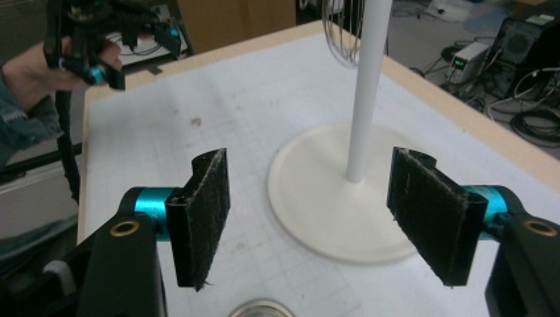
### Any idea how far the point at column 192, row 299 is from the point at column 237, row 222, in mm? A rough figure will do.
90 millimeters.

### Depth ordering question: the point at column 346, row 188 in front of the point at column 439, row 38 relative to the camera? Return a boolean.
True

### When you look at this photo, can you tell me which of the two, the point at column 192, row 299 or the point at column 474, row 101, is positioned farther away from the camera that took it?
The point at column 474, row 101.

